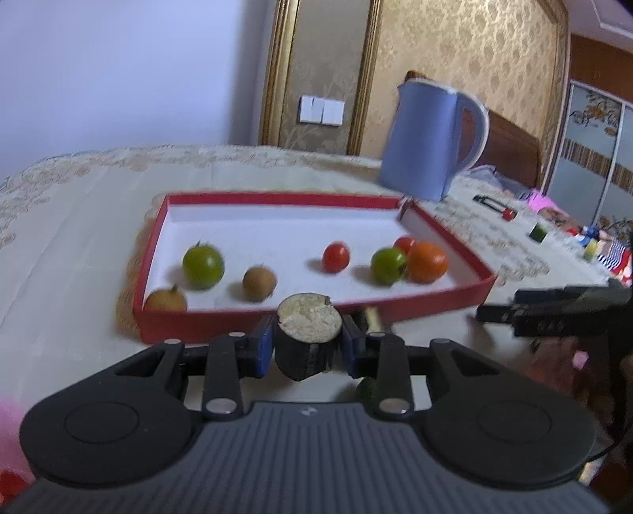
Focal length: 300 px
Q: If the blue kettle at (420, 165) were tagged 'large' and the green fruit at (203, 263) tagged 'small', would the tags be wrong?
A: no
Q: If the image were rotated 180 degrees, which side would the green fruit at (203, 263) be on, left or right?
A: right
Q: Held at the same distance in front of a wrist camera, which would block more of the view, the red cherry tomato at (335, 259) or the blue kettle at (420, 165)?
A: the blue kettle
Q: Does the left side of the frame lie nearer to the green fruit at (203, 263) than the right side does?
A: yes
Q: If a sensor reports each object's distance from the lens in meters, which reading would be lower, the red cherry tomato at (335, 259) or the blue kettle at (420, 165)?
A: the red cherry tomato
